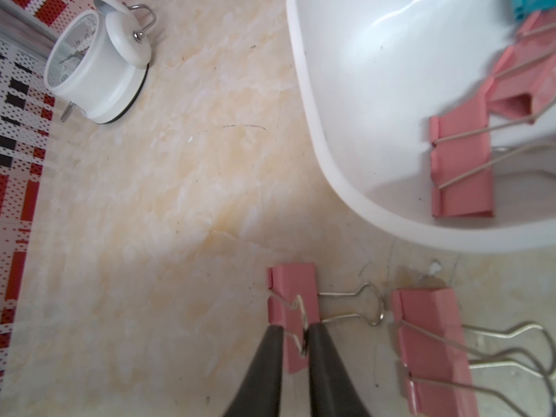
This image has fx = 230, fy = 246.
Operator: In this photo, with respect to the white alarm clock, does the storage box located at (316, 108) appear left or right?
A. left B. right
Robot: B
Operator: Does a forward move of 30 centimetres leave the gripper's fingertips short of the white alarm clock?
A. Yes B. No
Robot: B
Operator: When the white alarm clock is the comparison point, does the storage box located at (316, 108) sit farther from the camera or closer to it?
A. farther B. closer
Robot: B
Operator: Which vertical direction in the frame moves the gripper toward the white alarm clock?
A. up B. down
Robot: A
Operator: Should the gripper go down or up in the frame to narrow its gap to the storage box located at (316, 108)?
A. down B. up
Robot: B
